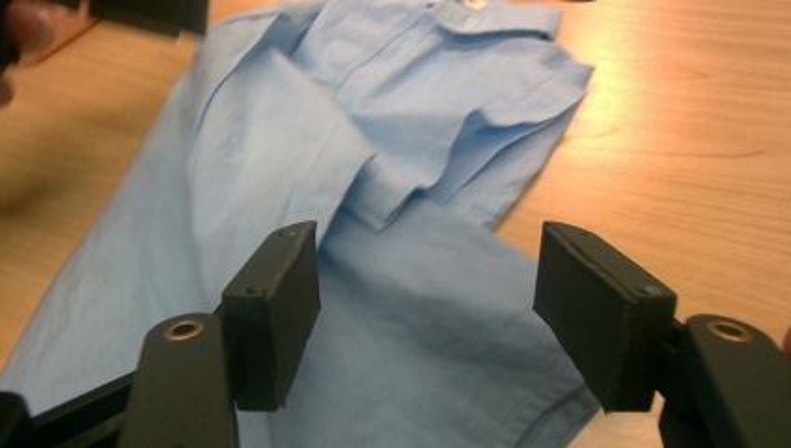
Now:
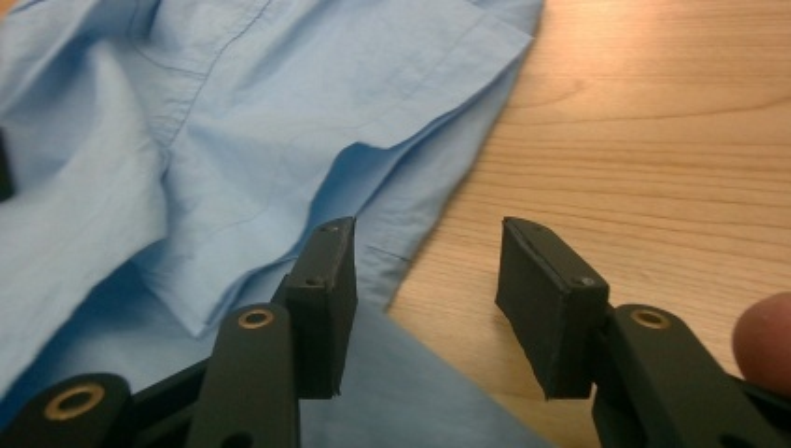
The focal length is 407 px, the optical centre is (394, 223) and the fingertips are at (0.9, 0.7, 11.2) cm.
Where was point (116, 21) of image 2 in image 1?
[279, 37]
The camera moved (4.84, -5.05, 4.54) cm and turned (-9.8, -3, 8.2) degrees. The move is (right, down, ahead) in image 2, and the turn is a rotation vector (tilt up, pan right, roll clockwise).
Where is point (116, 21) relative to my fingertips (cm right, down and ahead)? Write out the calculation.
In image 1: (279, 37)
Lens distortion: small
Corrected for the turn = (279, 37) rotated by (9.8, 3, -8.2) degrees = (259, -32)
Shift in x = 259 − 116 = 143 px
Pixels from centre = 259 − 394 = -135 px
Depth = (focal length × move right − pixels from centre × move ahead) ÷ shift = (407 × 4.84 − (-135) × 4.54) ÷ 143 = (1969.88 − (-612.9)) ÷ 143 = 2582.78 ÷ 143 = 18.1 cm
Right of the camera = (x − centre x) × depth ÷ focal length = (116 − 394) × 18.1 ÷ 407 = -12.4 cm
Down from the camera = (y − centre y) × depth ÷ focal length = (21 − 223) × 18.1 ÷ 407 = -9.0 cm
Offset = (right, down, depth) − fingertips = (-12.4, -9.0, 18.1) − (0.9, 0.7, 11.2) = (-13.3, -9.7, 6.9) cm
If I closed now, would that point be between the fingertips? no
